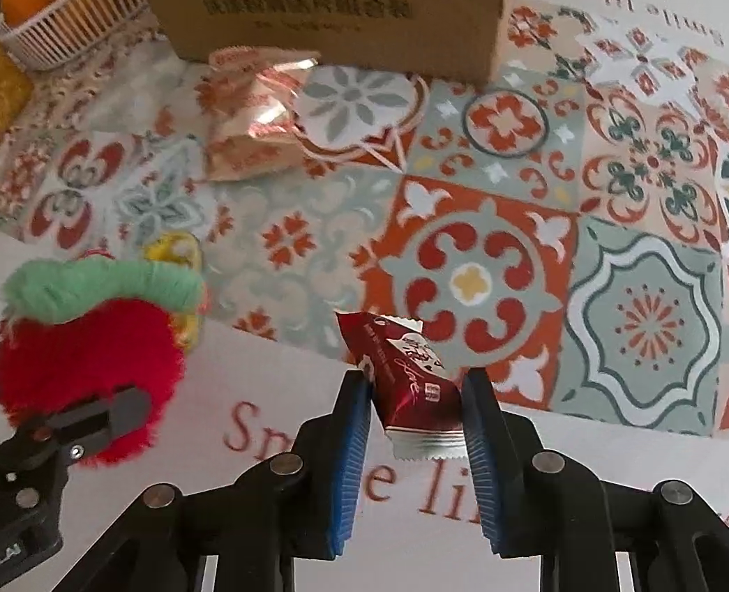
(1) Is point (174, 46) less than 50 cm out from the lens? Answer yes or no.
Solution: yes
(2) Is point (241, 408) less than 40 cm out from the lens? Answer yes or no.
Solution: yes
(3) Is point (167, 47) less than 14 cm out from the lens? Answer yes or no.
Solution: no
